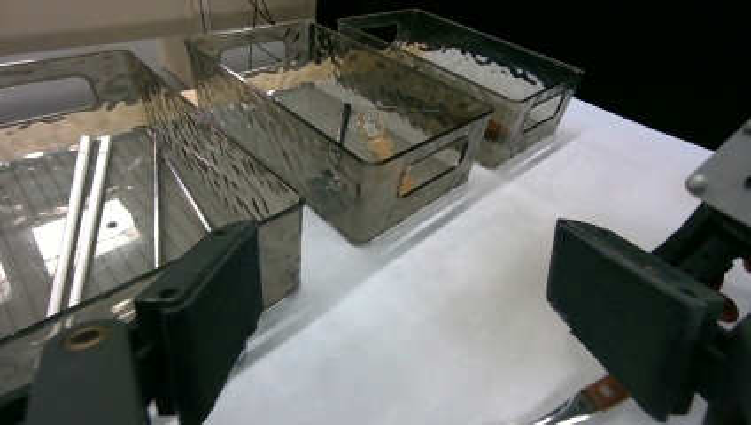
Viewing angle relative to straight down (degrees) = 49
